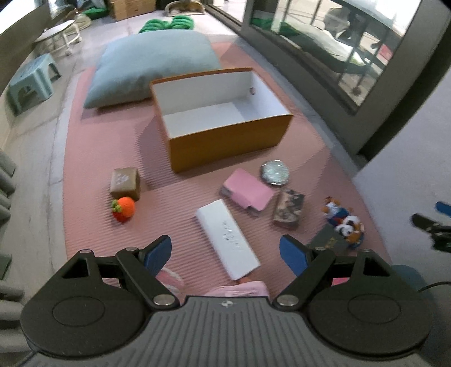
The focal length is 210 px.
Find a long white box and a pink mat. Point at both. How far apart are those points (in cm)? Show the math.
Long white box: pixel (227, 238), depth ≈ 39.9 cm
Pink mat: pixel (92, 175), depth ≈ 43.3 cm
Gap in the image plane ≈ 35.6 cm
Depth gap = 43.3 − 39.9 = 3.4 cm
Total distance = √(gap in the image plane² + depth gap²) = √(35.6² + 3.4²) = 35.8 cm
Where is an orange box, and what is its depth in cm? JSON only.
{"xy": [226, 135], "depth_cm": 42.3}
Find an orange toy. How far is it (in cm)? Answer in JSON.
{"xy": [123, 209], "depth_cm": 38.8}
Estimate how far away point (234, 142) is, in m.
0.459
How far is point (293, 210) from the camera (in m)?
0.447
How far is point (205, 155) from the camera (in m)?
0.459
